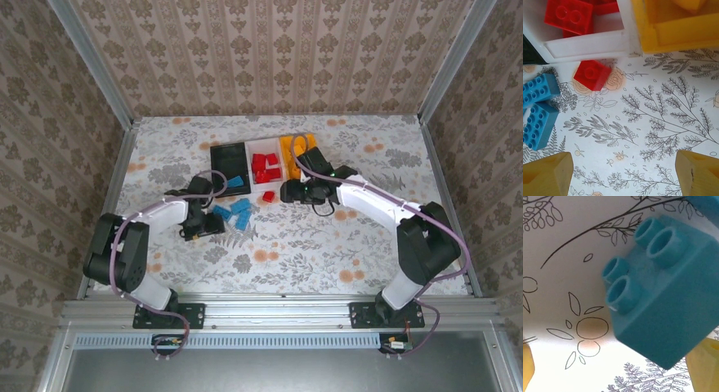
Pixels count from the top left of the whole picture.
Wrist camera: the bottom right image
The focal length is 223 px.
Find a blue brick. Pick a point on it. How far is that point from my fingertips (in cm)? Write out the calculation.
Where the fingertips would meet: pixel (606, 347), depth ~ 9.4 cm
Blue brick: pixel (675, 300), depth ~ 5.0 cm
Forward = object depth - fingertip depth = 5.0 - 9.4 = -4.4 cm
Right of the fingertips ~ 1.4 cm
Down from the fingertips ~ -2.7 cm
Total distance = sqrt(forward**2 + right**2 + down**2) = sqrt((-4.4)**2 + 1.4**2 + (-2.7)**2) = 5.3 cm
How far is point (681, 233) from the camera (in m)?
0.05
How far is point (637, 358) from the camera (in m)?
0.10
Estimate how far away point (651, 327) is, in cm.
5.2
